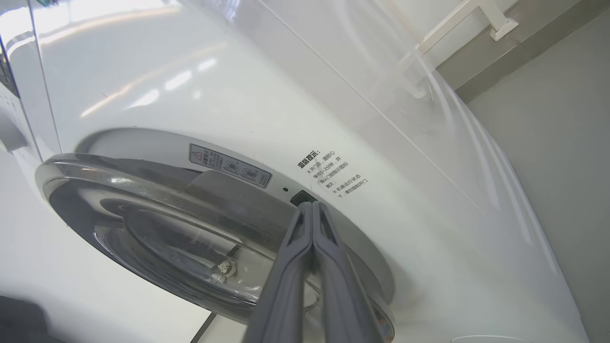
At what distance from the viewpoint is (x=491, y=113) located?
2.087 ft

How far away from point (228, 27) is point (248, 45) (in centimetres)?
1.3

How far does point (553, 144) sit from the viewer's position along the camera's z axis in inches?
18.43

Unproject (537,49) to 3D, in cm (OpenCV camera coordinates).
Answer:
(63.4, -33.2, 59.8)

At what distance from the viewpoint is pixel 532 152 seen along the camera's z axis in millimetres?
496

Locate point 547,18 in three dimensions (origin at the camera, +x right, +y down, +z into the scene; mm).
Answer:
(633, -399, 562)

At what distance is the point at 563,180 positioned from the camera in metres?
0.419

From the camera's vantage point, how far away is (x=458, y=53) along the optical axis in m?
0.773

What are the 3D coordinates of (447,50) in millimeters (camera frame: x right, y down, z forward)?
(487, -409, 772)

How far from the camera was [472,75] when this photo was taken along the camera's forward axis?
2.259 ft

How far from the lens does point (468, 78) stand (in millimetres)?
694

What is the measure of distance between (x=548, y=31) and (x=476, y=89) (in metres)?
0.207

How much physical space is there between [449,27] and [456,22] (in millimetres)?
20

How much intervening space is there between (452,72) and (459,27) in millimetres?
134

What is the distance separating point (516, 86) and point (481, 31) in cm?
23.3

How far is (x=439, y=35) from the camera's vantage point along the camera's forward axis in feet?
2.252

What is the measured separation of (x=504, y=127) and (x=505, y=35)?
296mm

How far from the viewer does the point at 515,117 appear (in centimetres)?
57.5
